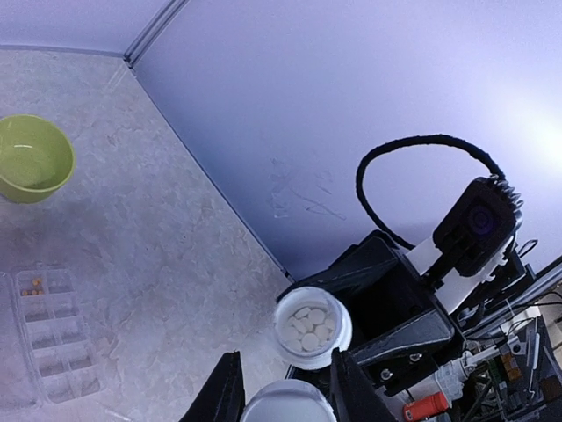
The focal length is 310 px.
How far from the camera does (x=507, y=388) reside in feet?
8.43

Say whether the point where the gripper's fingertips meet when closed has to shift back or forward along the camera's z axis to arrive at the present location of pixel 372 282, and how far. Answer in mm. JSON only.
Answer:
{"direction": "forward", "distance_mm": 84}

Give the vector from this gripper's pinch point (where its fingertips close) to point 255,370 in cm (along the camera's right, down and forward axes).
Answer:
(-3.9, 17.8, 31.2)

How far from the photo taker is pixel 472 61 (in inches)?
18.54

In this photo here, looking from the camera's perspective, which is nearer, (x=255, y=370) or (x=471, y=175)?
(x=255, y=370)

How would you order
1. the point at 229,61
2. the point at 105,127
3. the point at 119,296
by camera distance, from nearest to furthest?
the point at 119,296 → the point at 105,127 → the point at 229,61

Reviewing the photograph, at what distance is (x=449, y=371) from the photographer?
28.31 inches

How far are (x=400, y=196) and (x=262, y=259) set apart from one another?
303mm

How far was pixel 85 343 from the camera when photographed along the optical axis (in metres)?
0.25

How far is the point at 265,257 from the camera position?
1.989 ft

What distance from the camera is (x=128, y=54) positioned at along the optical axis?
2.098 feet

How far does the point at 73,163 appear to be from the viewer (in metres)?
0.30

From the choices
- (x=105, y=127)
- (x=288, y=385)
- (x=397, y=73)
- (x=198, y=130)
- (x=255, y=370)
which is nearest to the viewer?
(x=288, y=385)

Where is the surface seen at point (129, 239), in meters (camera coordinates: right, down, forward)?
(-0.199, 0.037, 0.372)

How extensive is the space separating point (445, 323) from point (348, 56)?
0.54 meters

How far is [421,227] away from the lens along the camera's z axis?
0.60 meters

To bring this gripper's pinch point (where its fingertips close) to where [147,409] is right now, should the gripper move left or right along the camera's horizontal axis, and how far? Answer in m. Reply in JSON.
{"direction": "left", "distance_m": 0.140}

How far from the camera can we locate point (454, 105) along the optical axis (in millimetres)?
511

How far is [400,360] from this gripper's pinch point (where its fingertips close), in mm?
93

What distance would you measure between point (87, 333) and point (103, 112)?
0.37 meters

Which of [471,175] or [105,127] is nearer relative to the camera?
[105,127]

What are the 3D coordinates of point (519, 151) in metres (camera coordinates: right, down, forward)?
(0.479, -0.121, 0.491)

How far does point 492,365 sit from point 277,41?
418.0 centimetres

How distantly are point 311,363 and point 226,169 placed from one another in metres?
0.62

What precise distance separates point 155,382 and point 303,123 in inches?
20.48

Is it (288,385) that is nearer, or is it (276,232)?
(288,385)

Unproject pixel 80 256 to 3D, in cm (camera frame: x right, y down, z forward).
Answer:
(-22.9, 5.1, 29.9)
